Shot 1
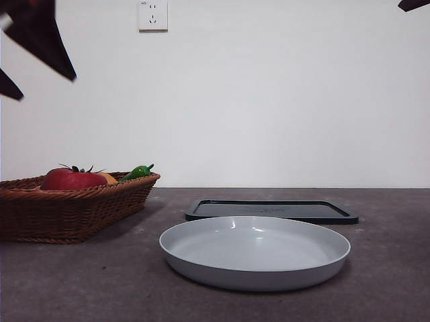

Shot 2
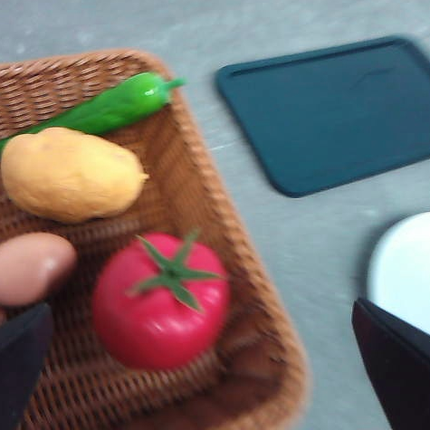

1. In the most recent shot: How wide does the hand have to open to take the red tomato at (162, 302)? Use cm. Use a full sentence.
Edge to edge, the red tomato at (162, 302) spans 7.7 cm.
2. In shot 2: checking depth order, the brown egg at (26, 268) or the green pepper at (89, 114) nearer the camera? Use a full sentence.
Looking at the brown egg at (26, 268) and the green pepper at (89, 114), what sits nearer the lens is the brown egg.
